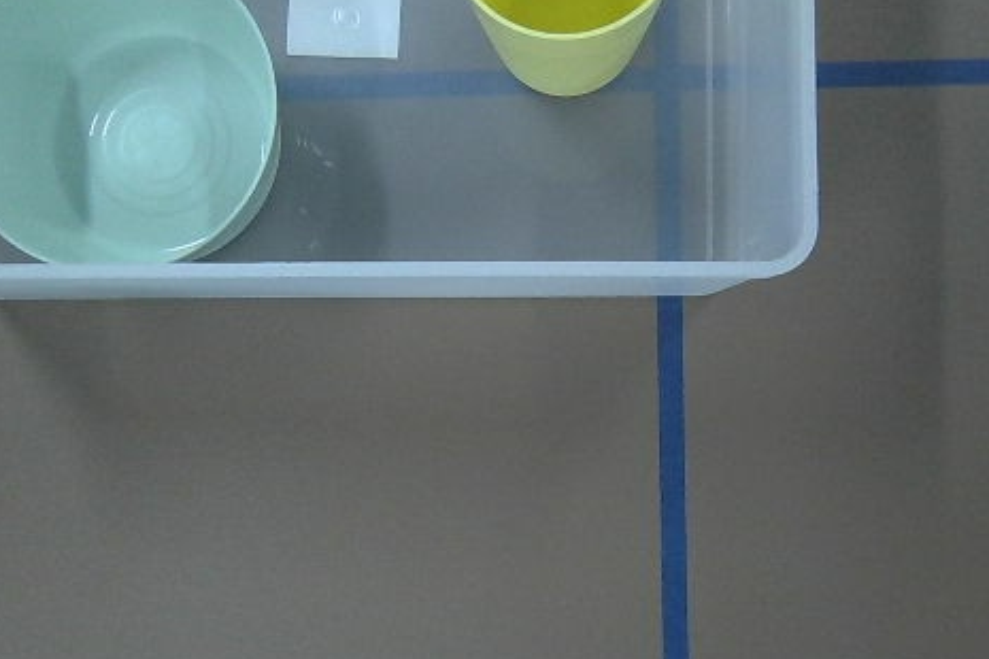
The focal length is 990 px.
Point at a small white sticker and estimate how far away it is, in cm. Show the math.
Pixel: (345, 11)
Edges: (287, 12), (399, 15)
Span in pixels = √((399 − 287)² + (15 − 12)²) = 112 px
True span ≈ 4.5 cm
Distance from the camera = focal length × true span ÷ span in pixels = 990 × 4.5 ÷ 112 = 39.8 cm
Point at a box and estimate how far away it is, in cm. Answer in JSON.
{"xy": [386, 279], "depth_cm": 30.7}
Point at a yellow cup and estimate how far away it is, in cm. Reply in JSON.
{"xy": [564, 3], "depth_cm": 38.7}
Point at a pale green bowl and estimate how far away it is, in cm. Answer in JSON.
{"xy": [113, 100], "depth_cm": 39.1}
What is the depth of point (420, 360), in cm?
38.8
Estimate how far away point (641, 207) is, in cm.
38.6
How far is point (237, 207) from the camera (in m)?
0.391
